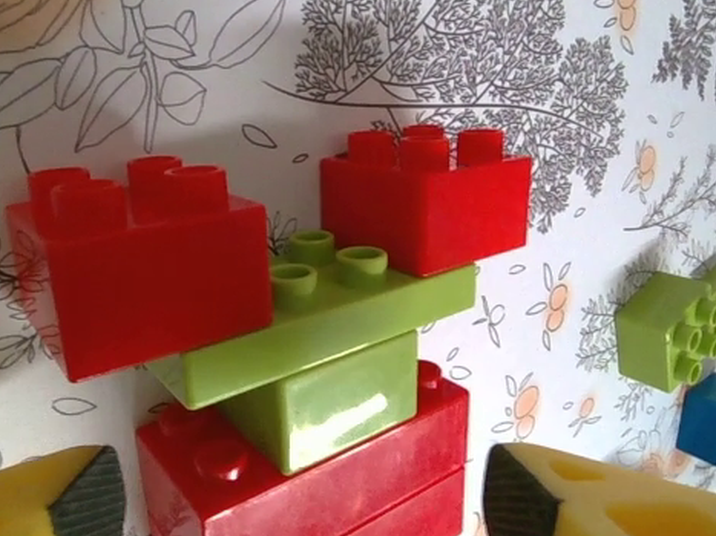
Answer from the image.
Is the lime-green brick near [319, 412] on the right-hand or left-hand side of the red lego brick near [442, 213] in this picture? Left
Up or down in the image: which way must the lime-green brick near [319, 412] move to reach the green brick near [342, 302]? Up
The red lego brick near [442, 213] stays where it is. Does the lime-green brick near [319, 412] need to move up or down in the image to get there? Up
